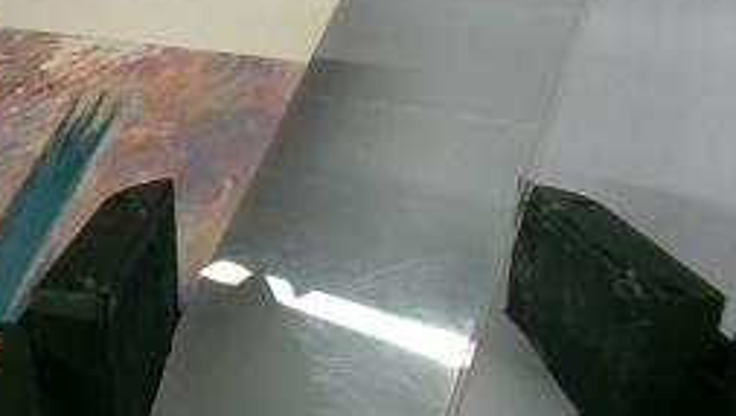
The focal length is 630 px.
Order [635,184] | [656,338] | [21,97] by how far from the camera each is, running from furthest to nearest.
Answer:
[21,97]
[635,184]
[656,338]

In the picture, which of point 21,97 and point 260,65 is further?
point 21,97

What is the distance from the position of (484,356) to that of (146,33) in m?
0.104

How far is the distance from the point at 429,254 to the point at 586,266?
0.055m

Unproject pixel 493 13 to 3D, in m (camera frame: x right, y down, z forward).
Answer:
(0.028, -0.044, 0.147)

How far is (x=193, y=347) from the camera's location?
0.442 feet

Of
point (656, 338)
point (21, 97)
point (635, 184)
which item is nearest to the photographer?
point (656, 338)

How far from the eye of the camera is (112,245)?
0.074 m

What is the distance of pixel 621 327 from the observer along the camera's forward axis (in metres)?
0.074

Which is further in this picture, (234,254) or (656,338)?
(234,254)

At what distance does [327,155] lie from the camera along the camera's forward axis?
0.492 feet

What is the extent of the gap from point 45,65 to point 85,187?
4.8 centimetres

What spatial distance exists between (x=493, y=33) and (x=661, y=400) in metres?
0.094

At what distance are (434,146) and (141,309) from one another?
0.083 m

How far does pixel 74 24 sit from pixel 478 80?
0.341ft

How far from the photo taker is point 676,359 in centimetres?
7.1

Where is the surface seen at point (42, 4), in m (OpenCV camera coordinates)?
(-0.092, -0.058, 0.167)

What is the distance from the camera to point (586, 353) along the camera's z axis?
8.1 cm

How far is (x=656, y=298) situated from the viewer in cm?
6.9

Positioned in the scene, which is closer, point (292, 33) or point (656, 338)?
point (656, 338)

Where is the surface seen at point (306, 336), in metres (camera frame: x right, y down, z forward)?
(-0.012, 0.025, 0.123)

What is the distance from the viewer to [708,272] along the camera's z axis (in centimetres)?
11.7

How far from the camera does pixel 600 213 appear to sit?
0.088m
